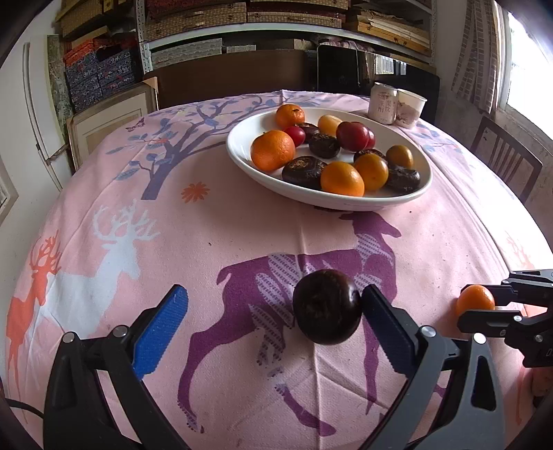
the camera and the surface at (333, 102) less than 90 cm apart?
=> yes
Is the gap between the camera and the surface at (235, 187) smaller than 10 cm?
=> no
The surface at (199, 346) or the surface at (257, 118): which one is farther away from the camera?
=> the surface at (257, 118)
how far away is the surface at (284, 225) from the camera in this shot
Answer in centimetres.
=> roughly 18.4 cm
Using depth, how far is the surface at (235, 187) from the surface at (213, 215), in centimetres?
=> roughly 4.4 cm
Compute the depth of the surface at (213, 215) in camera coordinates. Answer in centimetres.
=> roughly 19.4 cm
